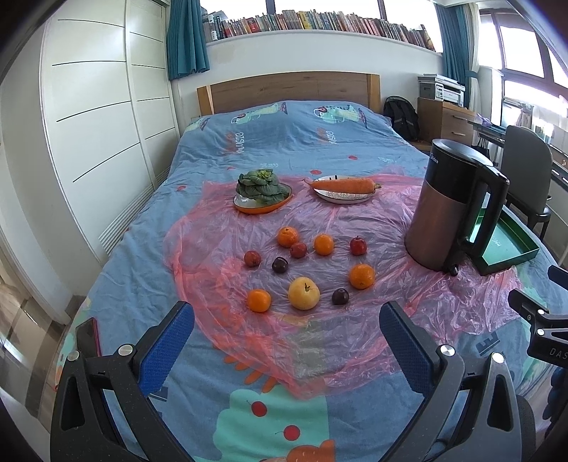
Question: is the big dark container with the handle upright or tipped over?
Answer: It's standing upright.

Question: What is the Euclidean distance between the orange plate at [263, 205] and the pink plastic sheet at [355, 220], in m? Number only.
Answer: 0.244

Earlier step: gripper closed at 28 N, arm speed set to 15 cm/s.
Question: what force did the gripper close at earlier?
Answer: It closed at 28 N.

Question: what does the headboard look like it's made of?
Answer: Wood

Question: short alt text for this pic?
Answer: Fruit and vegetables spread out on a bed

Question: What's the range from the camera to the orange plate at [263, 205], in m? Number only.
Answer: 0.577

